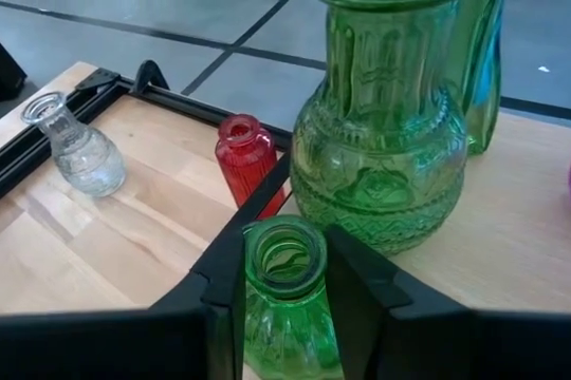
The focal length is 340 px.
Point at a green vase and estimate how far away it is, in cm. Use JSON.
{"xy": [380, 137], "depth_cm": 13.0}
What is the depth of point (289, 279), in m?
0.109
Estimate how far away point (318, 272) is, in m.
0.106
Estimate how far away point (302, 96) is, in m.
1.704
